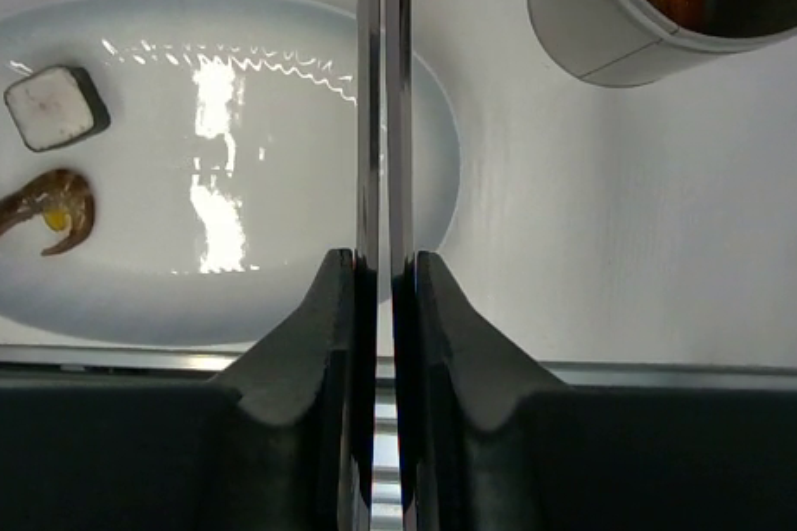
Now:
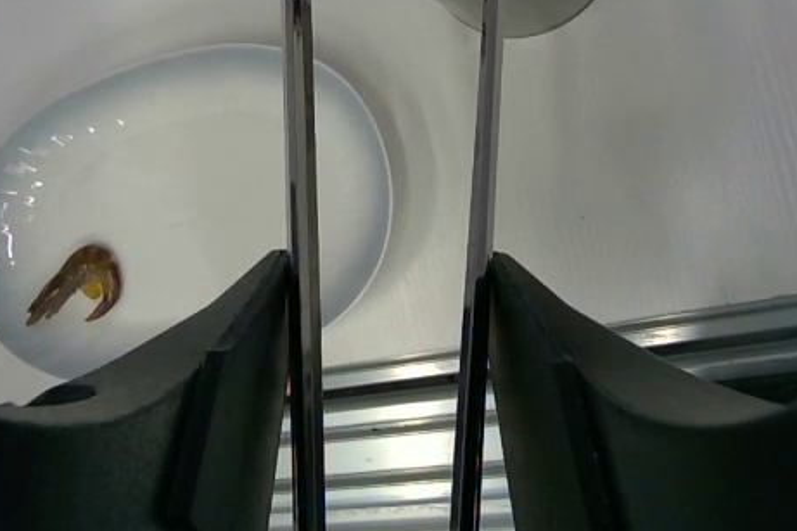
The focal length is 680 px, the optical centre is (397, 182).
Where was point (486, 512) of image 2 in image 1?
hidden
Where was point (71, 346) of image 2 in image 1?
[16, 280]
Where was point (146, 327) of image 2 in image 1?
[114, 275]
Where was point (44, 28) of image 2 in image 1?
out of view
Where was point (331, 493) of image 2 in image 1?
hidden
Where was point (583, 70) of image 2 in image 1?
[643, 130]
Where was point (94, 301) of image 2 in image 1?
[56, 234]
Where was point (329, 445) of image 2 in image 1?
hidden
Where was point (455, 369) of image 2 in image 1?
hidden
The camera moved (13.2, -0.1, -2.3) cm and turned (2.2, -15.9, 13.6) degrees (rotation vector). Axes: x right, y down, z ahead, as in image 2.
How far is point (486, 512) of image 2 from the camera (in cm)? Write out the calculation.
Same point in image 1: hidden, so can't triangulate
Depth ≈ 38.4 cm
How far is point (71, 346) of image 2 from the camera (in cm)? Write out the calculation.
Same point in image 1: (16, 280)
Lens distortion: small
With the camera's turn undone = (16, 280) rotated by (-2.2, 15.9, -13.6) degrees = (264, 354)
Parallax in x = 264 - 71 = 193 px
Pixels from centre = 264 - 397 = -133 px
Depth = (focal length * move right - pixels from centre * move ahead) / parallax = (680 * 13.2 - (-133) * (-2.3)) / 193 = (8976 - 305.9) / 193 = 8670.1 / 193 = 44.9 cm
